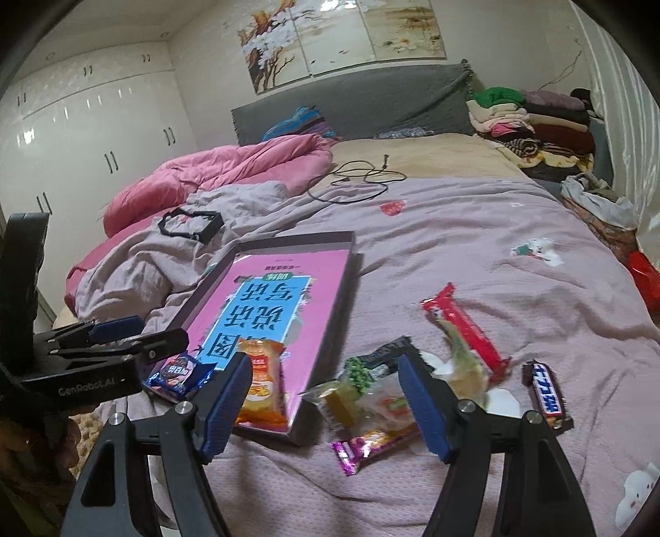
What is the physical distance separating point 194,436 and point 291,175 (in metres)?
0.861

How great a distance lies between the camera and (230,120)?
2.132 metres

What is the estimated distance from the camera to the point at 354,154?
1.168m

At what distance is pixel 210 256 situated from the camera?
45.9cm

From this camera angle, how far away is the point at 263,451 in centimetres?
17.2

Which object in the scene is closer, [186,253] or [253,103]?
[186,253]

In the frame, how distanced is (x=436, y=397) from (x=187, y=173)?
1.022m

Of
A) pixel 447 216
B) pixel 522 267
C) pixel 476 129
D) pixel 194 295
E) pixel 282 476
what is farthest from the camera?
pixel 476 129

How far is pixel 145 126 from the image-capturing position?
168.1 centimetres

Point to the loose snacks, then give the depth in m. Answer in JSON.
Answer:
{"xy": [371, 397], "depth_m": 0.151}

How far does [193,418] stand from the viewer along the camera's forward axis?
0.224 feet

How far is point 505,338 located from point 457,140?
1.483m

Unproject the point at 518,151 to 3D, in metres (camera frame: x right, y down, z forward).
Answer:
(1.103, -0.790, 0.986)

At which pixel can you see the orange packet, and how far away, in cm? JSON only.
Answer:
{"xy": [262, 382], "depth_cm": 20.3}

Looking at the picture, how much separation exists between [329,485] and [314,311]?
0.641 feet

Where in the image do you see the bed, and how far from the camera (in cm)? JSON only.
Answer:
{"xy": [474, 231], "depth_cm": 35.5}

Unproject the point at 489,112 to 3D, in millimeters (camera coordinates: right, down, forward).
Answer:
(1030, -1121, 1062)

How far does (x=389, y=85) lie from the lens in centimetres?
144.8

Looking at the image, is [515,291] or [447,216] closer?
[515,291]

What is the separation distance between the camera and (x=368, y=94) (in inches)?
60.81
